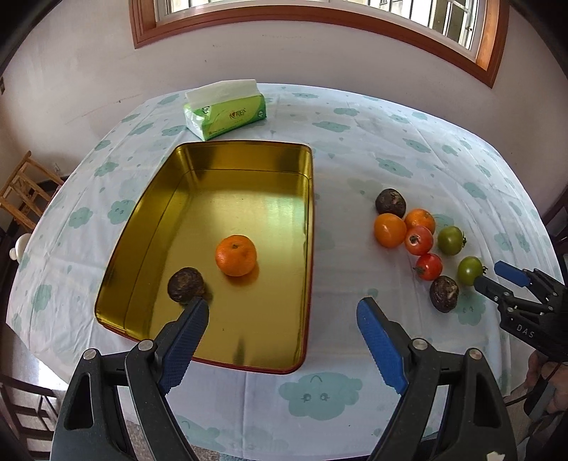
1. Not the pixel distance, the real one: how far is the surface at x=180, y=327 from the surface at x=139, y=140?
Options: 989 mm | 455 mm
455 mm
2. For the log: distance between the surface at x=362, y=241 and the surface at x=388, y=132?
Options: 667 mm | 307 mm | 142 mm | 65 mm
307 mm
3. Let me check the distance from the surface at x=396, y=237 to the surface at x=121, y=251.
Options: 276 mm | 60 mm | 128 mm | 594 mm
276 mm
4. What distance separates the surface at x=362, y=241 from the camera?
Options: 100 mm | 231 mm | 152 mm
231 mm
